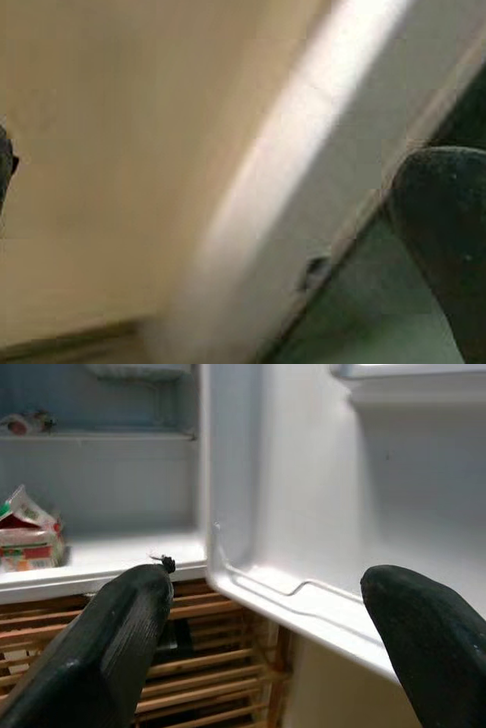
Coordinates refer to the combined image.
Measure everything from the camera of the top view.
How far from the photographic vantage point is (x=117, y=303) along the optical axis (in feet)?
2.851

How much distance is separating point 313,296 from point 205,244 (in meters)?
0.193

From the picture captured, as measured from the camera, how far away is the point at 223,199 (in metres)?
0.801

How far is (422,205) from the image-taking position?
100mm

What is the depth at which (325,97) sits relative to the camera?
654mm

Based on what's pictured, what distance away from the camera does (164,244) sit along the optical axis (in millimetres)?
827

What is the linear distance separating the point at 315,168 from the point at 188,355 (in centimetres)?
35.5

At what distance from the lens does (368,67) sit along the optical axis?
619 millimetres

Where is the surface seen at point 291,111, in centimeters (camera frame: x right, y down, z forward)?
(5.0, -7.8, 69.0)

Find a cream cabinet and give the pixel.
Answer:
(127, 50)

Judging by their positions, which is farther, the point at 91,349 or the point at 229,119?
the point at 91,349

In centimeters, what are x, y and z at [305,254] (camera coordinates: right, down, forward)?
(7.7, 9.0, 84.7)

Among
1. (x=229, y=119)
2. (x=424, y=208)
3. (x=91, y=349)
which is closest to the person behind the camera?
(x=424, y=208)

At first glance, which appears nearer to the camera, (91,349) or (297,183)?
(297,183)

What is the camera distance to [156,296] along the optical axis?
35.69 inches

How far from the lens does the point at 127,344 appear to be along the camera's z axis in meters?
0.980

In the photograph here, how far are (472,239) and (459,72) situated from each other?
0.659 m

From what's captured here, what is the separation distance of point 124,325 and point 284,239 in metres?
0.294
